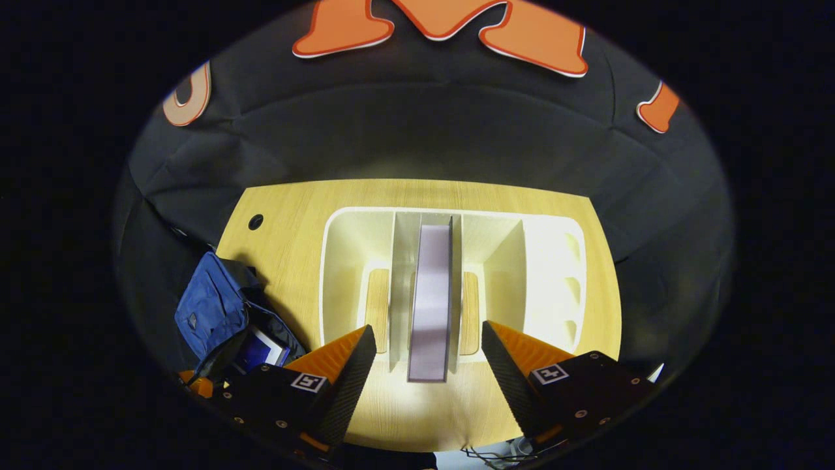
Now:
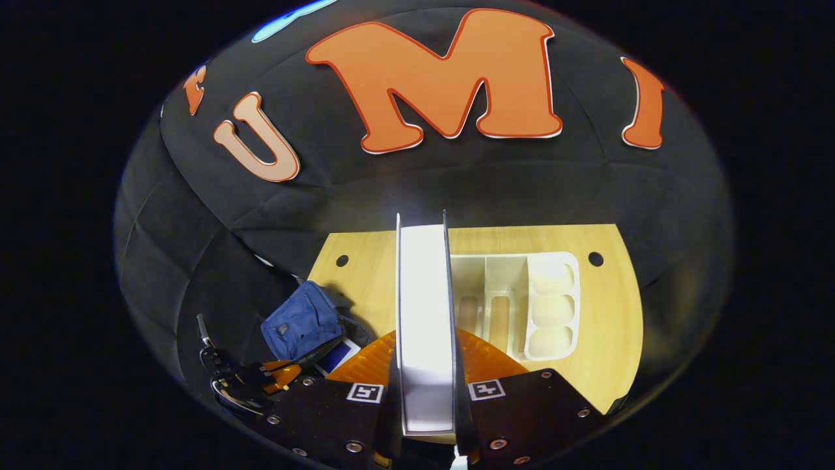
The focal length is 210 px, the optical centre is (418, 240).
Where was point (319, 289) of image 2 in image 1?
[221, 264]
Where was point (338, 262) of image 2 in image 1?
[251, 224]
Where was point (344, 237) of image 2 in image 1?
[261, 191]
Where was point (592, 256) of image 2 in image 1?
hidden
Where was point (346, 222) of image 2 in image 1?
[263, 171]
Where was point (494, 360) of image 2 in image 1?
on the gripper
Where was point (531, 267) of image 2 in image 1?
[527, 234]
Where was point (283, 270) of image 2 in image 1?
[197, 240]
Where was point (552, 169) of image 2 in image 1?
[553, 115]
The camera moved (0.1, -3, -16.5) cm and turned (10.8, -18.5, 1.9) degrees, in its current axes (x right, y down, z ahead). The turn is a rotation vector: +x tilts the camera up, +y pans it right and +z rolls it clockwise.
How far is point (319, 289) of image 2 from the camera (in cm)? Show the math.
Same point in image 1: (221, 264)
Lens distortion: too large to triangulate
Depth by eye ≈ 53.6 cm
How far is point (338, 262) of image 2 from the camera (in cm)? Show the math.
Same point in image 1: (251, 224)
Lens distortion: too large to triangulate
Depth by eye ≈ 73.1 cm
